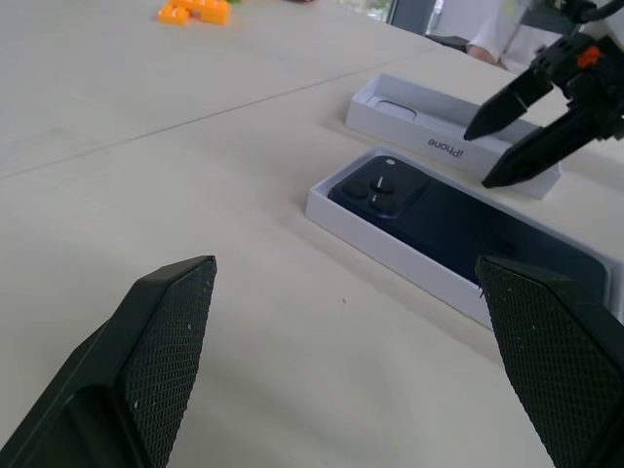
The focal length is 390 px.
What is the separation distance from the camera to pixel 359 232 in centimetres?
21.2

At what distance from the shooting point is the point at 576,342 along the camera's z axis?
0.065 meters

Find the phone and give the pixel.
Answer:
(457, 229)

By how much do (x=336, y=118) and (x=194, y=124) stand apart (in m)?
0.125

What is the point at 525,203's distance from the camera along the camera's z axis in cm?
29.0

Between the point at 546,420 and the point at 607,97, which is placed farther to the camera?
the point at 607,97

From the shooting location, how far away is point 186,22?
0.464 m

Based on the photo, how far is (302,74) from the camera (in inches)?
15.82

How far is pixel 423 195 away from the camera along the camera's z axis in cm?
23.8

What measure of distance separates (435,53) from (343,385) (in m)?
0.573

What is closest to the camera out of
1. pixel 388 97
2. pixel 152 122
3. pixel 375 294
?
pixel 375 294

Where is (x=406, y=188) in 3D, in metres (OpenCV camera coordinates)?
(0.059, -0.030, 0.239)

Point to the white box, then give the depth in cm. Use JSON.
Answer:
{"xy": [386, 244], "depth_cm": 20.6}

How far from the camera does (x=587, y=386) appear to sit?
0.063m

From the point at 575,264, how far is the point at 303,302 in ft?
0.519

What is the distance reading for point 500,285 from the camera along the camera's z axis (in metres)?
0.092

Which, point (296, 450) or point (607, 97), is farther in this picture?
point (607, 97)

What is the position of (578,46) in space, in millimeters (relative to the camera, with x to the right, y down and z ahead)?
(163, -116, 231)

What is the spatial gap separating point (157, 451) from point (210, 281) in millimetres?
42
